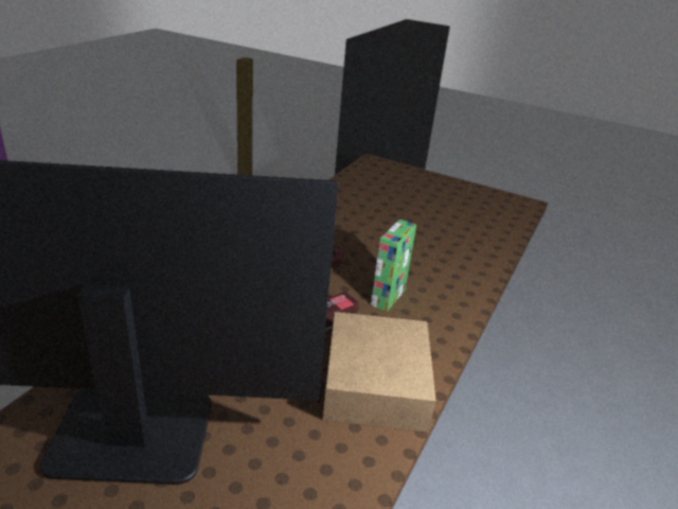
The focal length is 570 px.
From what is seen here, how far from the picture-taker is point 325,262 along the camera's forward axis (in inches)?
27.66

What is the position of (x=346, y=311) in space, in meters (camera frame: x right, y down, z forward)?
(0.015, 0.111, 1.123)

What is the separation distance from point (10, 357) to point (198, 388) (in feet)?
0.847

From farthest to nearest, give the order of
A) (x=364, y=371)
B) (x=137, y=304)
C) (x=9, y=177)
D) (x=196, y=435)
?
(x=364, y=371) → (x=196, y=435) → (x=137, y=304) → (x=9, y=177)

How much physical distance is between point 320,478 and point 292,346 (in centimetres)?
21.0

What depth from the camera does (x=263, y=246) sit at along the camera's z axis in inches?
27.10

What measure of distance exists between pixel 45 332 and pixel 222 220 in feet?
0.995

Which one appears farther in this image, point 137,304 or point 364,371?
point 364,371

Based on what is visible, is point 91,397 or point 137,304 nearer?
point 137,304

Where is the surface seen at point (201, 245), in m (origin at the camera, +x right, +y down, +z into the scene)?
(-0.165, -0.011, 0.685)

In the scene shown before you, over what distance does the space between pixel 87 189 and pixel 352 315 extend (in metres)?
0.537

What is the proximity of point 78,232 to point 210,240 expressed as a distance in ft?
0.509

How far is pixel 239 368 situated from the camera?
79.1 cm

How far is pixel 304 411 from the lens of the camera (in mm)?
931

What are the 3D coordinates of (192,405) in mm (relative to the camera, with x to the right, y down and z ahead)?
(-234, 240, 908)

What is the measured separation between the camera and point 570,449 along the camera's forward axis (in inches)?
71.27

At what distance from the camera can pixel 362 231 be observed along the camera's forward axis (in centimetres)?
145.2

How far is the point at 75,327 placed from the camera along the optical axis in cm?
74.6

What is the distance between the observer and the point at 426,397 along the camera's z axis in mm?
885

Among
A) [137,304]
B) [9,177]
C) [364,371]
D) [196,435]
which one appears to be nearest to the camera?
[9,177]

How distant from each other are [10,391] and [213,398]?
4.013 ft

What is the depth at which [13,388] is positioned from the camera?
1813 millimetres
